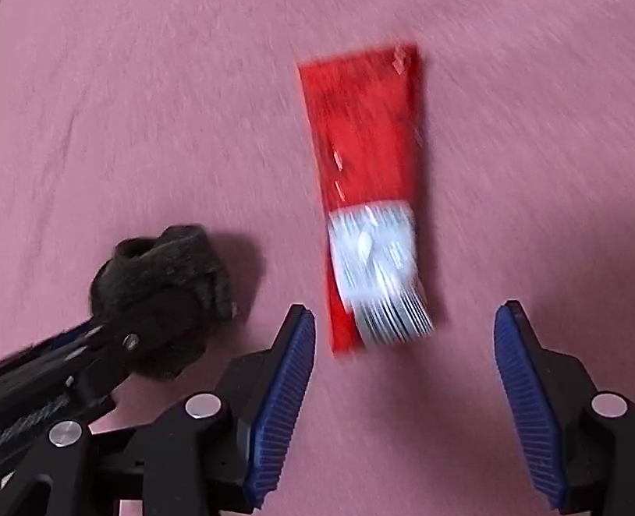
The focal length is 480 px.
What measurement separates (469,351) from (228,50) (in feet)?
0.551

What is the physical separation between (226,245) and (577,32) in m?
0.159

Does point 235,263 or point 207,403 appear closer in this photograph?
point 207,403

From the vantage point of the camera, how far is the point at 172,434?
7.9 centimetres

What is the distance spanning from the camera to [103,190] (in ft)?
0.843

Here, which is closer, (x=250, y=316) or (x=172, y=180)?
(x=250, y=316)

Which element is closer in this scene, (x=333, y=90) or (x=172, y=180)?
(x=333, y=90)

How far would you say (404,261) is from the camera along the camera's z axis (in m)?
0.140

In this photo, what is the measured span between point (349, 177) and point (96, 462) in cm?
10.5

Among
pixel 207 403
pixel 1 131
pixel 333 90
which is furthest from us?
pixel 1 131

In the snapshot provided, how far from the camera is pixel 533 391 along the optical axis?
0.086m

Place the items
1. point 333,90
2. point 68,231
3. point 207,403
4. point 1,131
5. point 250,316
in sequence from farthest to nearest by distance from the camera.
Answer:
1. point 1,131
2. point 68,231
3. point 250,316
4. point 333,90
5. point 207,403

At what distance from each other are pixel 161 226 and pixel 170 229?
41mm

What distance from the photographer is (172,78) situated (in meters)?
0.229

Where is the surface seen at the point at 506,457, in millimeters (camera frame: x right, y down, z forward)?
(59, 68, 140)

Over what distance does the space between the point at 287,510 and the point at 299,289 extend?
0.316 ft

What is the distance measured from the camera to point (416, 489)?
156 mm

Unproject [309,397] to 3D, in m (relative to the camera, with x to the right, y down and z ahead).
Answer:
(-0.004, 0.054, 0.179)

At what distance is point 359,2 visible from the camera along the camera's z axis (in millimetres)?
172

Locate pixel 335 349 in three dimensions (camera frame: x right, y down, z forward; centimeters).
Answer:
(0.5, 3.0, 15.4)

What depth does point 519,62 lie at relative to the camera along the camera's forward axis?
139 millimetres

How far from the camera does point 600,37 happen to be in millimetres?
124

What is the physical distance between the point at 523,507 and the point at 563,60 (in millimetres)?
152
